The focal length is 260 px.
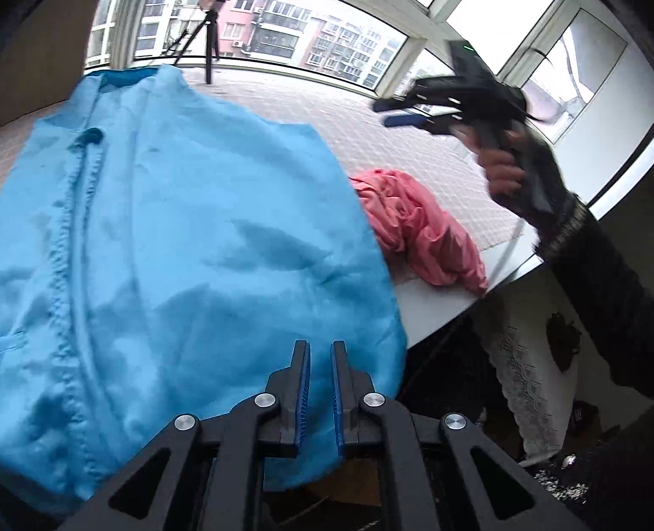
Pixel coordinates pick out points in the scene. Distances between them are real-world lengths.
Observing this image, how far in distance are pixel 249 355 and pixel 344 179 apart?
0.205 m

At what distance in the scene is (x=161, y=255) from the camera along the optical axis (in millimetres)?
191

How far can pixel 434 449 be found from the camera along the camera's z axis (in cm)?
5.9

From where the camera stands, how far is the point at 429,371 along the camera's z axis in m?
0.708

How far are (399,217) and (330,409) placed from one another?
20.5 cm

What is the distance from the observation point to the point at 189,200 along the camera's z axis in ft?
0.766

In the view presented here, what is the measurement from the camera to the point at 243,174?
10.86 inches

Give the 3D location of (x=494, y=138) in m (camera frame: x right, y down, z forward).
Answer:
(0.182, -0.141, 0.218)

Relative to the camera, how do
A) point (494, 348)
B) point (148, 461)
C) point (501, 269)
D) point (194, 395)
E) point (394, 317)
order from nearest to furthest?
point (148, 461)
point (194, 395)
point (394, 317)
point (501, 269)
point (494, 348)

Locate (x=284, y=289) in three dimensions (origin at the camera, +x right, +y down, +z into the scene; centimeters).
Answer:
(-3.4, 1.9, 21.0)

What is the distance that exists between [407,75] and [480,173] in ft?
1.616

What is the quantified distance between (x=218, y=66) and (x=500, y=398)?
4.536 ft

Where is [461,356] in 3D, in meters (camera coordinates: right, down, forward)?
(0.439, 0.290, 0.737)

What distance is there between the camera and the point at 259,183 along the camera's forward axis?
0.273 metres

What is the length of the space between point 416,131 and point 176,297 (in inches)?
35.86

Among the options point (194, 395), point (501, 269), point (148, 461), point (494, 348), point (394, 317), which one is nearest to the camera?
point (148, 461)

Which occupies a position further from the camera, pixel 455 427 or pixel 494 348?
pixel 494 348

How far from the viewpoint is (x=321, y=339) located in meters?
0.200

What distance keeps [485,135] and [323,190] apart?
19.5cm

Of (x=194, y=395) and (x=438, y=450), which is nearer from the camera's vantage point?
(x=438, y=450)

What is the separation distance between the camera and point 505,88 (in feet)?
0.578

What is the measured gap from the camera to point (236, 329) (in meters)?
0.175

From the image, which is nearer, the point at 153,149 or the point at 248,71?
the point at 153,149
